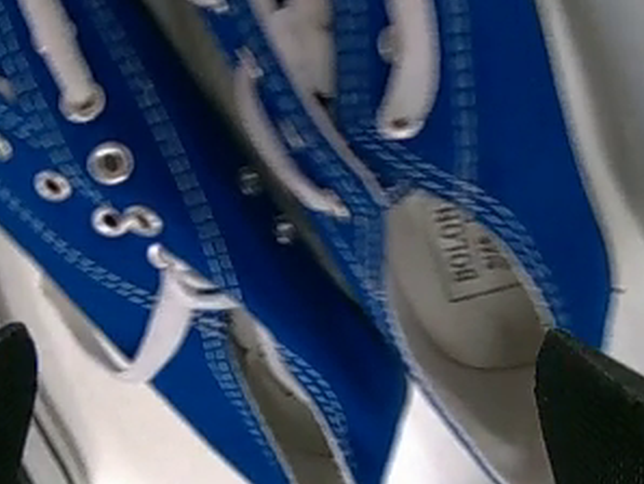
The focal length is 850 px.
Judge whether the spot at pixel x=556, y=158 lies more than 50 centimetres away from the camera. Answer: No.
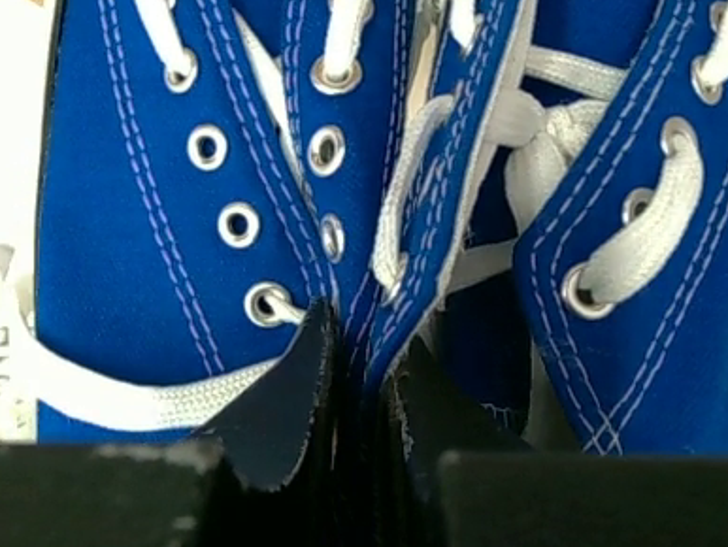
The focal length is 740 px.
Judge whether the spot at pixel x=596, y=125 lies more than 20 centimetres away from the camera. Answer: No.
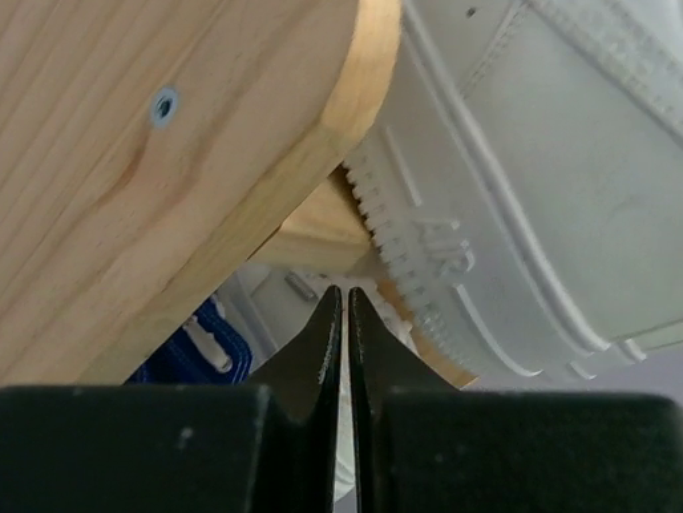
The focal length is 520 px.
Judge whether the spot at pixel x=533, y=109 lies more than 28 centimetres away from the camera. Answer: No.
